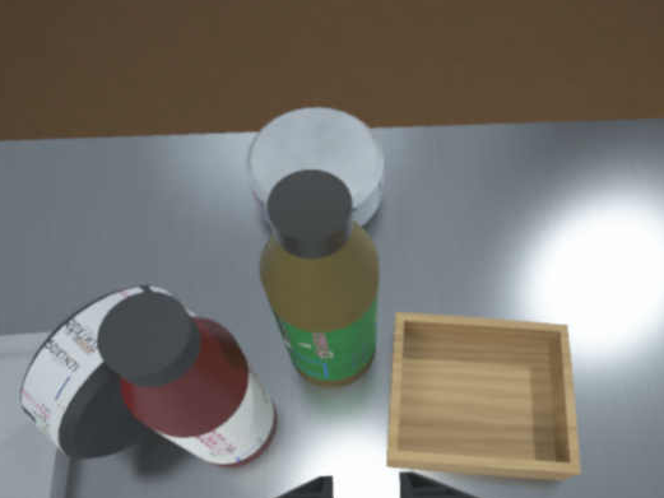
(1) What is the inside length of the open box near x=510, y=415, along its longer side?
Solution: Roughly 8.6 centimetres
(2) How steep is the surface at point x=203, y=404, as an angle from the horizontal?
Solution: Roughly 68°
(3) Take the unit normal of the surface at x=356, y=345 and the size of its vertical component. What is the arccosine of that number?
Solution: Roughly 90°
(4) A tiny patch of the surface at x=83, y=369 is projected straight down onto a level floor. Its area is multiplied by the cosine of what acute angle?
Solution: Roughly 12°
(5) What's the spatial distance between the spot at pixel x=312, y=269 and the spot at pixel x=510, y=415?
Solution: Roughly 15.8 centimetres
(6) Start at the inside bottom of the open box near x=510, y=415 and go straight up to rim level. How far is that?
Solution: Roughly 2.3 centimetres
